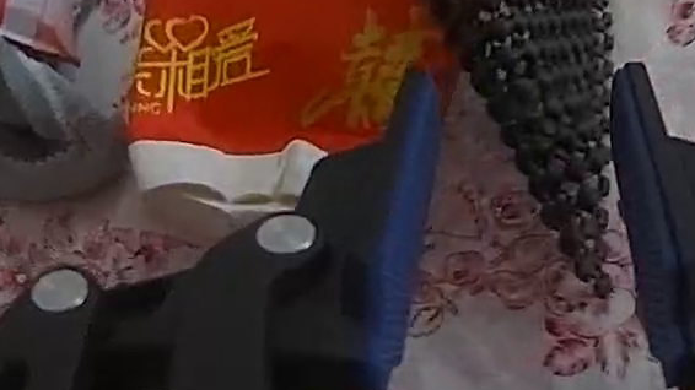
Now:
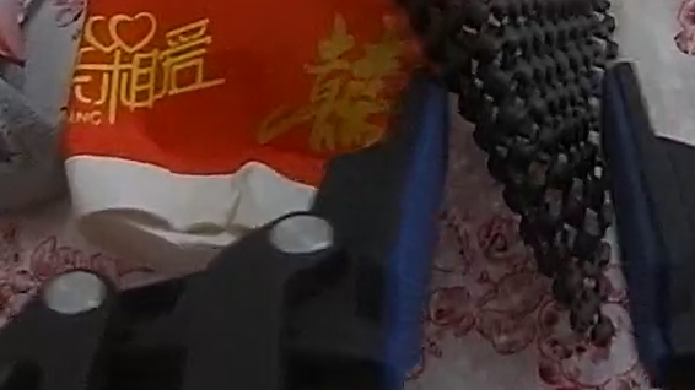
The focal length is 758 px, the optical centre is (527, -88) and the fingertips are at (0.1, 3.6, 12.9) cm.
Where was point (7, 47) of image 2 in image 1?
[64, 48]
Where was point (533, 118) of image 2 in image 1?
[540, 91]
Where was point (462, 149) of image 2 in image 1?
[476, 129]
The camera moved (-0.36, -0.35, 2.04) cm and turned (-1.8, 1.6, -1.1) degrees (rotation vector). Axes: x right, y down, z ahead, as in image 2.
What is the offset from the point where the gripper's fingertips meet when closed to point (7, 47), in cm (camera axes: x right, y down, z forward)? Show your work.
Match in image 1: (64, 48)
Lens distortion: too large to triangulate
Estimated depth ≈ 14.3 cm
Right of the camera ≈ -12.0 cm
Down from the camera ≈ 3.1 cm
From the fingertips = (right, down, depth) − fingertips = (-12.0, 3.1, 14.3) − (0.1, 3.6, 12.9) = (-12.1, -0.5, 1.4) cm
Between the fingers? no
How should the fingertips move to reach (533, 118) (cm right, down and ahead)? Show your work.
Match in image 1: (540, 91)
Lens distortion: small
Without the rotation = (540, 91) rotated by (1.8, -1.6, 1.1) degrees = (516, 66)
Parallax in y = 66 − 118 = -52 px
Pixels from centre = 66 − (-88) = 154 px
Depth = (focal length × move down − pixels from centre × move ahead) / parallax = (758 × (-0.35) − 154 × 2.04) / (-52) = (-265.3 − 314.16) / (-52) = -579.46 / (-52) = 11.1 cm
Right of the camera = (x − centre x) × depth / focal length = (533 − 527) × 11.1 / 758 = 0.1 cm
Down from the camera = (y − centre y) × depth / focal length = (118 − (-88)) × 11.1 / 758 = 3.0 cm
From the fingertips = (right, down, depth) − fingertips = (0.1, 3.0, 11.1) − (0.1, 3.6, 12.9) = (0.0, -0.6, -1.8) cm
Between the fingers? maybe
